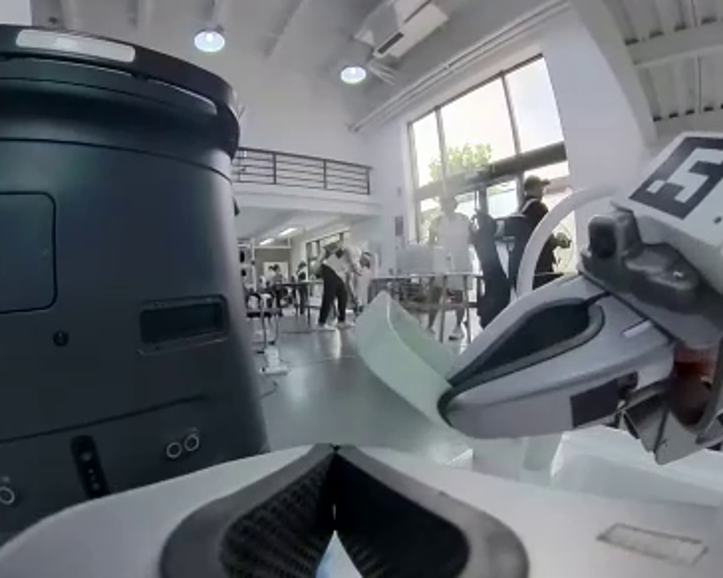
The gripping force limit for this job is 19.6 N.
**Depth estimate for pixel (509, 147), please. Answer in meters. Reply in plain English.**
Pixel (509, 147) sits 4.83 m from the camera.

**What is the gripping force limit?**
The gripping force limit is 19.6 N.

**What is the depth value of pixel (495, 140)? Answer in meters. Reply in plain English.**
Pixel (495, 140) sits 5.00 m from the camera.

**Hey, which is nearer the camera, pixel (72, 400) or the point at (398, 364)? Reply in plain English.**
Weighing pixel (72, 400) against the point at (398, 364) for camera distance, the nearer is the point at (398, 364).

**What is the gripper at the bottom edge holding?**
Nothing that can be seen

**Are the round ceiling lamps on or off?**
On

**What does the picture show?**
A gripper's view of a large dark rounded machine on the left and a white robotic gripper on the right, in a bright hall with people in the background.

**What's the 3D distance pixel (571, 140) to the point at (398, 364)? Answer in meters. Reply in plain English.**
Between pixel (571, 140) and the point at (398, 364), the distance is 4.96 m.

